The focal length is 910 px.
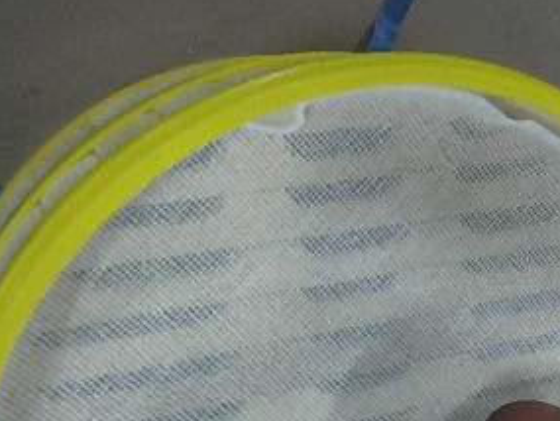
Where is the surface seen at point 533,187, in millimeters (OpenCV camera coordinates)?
(74, -7, 262)

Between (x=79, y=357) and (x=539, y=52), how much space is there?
0.704 feet

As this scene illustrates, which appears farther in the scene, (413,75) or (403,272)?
(403,272)

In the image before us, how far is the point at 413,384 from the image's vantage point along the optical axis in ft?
0.899

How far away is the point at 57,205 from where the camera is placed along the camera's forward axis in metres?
0.211

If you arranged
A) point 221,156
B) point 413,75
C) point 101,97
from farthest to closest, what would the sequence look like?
point 101,97 → point 221,156 → point 413,75

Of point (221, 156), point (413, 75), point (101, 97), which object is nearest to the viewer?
point (413, 75)

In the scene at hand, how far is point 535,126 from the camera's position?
252mm

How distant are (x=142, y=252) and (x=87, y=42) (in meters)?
0.095

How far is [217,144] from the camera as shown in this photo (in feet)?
0.810

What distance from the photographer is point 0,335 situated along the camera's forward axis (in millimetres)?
203

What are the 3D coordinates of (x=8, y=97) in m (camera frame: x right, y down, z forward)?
(-0.085, -0.035, 0.307)

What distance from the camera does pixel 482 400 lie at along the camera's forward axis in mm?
280

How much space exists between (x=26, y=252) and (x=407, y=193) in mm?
108

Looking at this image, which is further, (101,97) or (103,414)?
(101,97)

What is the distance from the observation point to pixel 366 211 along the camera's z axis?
0.856 ft

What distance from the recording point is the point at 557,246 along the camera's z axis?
26.8cm

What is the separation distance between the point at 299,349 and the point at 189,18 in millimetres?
123

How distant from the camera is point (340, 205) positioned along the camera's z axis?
0.259 metres

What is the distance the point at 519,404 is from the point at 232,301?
0.099 metres

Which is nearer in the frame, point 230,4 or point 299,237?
point 299,237

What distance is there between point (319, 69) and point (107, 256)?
0.246 feet

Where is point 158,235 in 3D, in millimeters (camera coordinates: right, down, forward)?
(-32, 7, 248)
